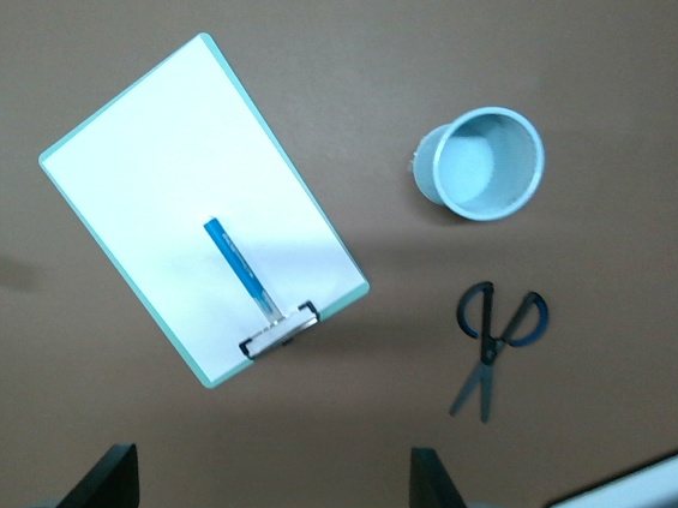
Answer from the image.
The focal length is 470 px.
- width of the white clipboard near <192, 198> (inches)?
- About 12.0 in across.
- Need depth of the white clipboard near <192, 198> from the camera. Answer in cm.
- The white clipboard near <192, 198> sits about 48.7 cm away.
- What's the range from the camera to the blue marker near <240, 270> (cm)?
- I'd say 49.0 cm.
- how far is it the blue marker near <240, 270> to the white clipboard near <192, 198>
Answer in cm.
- My estimate is 9.1 cm.
